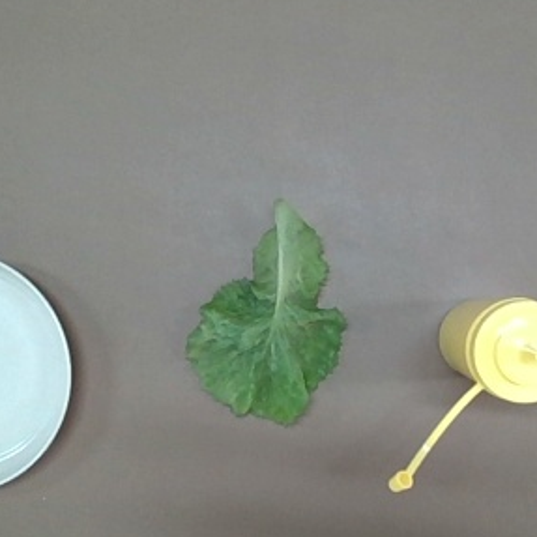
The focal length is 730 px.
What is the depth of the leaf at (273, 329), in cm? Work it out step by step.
True size ≈ 14.2 cm
Edges: (222, 401), (324, 258)
Apparent size = √((324 - 222)² + (401 - 258)²) = 176 px
Distance from the camera = focal length × true size / apparent size = 730 × 14.2 / 176 = 58.9 cm
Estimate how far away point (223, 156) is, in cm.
59.0
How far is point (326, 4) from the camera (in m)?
0.582
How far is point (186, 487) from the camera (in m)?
0.605
